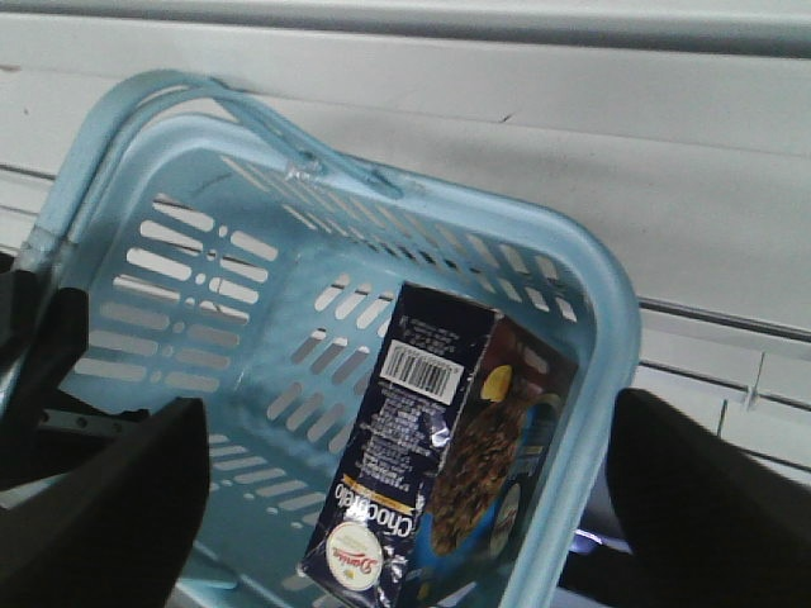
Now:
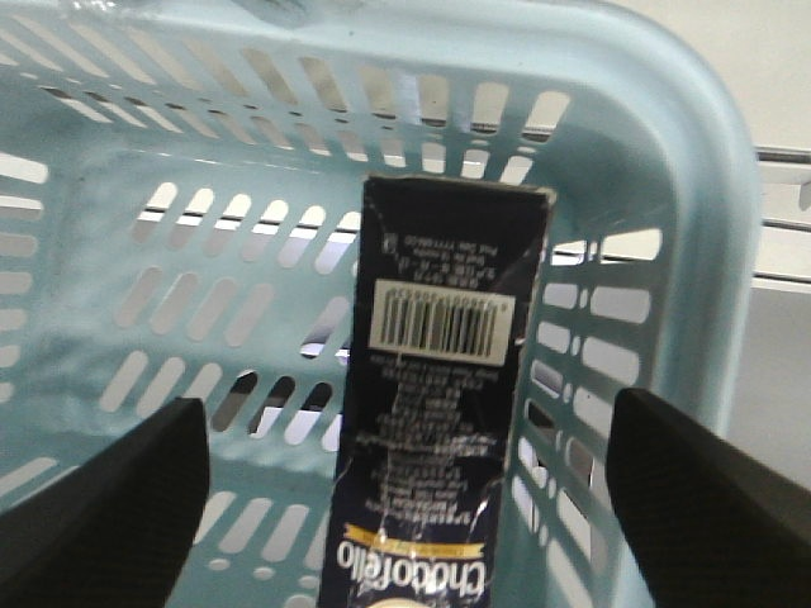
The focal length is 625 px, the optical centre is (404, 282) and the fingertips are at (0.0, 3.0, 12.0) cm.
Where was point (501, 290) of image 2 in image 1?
[456, 360]
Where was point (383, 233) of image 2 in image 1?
[402, 315]
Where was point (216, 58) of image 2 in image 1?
[364, 208]
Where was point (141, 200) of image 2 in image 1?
[326, 282]
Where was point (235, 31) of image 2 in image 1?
[366, 196]
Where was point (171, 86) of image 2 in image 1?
[348, 218]
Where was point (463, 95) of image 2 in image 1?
[494, 250]
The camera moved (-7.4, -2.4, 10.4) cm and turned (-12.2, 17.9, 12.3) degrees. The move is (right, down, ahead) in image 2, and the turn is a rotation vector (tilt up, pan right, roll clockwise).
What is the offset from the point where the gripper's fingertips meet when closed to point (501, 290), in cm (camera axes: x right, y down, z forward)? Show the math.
In image 1: (456, 360)
Lens distortion: small
Corrected for the turn = (456, 360) rotated by (12.2, -17.9, -12.3) degrees = (260, 235)
Disparity in x = 260 - 501 = -241 px
Pixels from centre = 260 - 404 = -144 px
Depth = (focal length * move right - pixels from centre * move ahead) / disparity = (625 * (-7.4) - (-144) * 10.4) / (-241) = (-4625 - (-1497.6)) / (-241) = -3127.4 / (-241) = 13.0 cm
Right of the camera = (x - centre x) * depth / focal length = (501 - 404) * 13.0 / 625 = 2.0 cm
Down from the camera = (y - centre y) * depth / focal length = (290 - 282) * 13.0 / 625 = 0.2 cm
From the fingertips = (right, down, depth) - fingertips = (2.0, 0.2, 13.0) - (0.0, 3.0, 12.0) = (2.0, -2.8, 1.0) cm
Between the fingers? no
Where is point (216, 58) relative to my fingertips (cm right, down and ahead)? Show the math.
In image 1: (364, 208)
Lens distortion: small
Corrected for the turn = (364, 208) rotated by (12.2, -17.9, -12.3) degrees = (117, 90)
Disparity in x = 117 - 216 = -99 px
Pixels from centre = 117 - 404 = -287 px
Depth = (focal length * move right - pixels from centre * move ahead) / disparity = (625 * (-7.4) - (-287) * 10.4) / (-99) = (-4625 - (-2984.8)) / (-99) = -1640.2 / (-99) = 16.6 cm
Right of the camera = (x - centre x) * depth / focal length = (216 - 404) * 16.6 / 625 = -5.0 cm
Down from the camera = (y - centre y) * depth / focal length = (58 - 282) * 16.6 / 625 = -5.9 cm
From the fingertips = (right, down, depth) - fingertips = (-5.0, -5.9, 16.6) - (0.0, 3.0, 12.0) = (-5.0, -8.9, 4.6) cm
Between the fingers? no
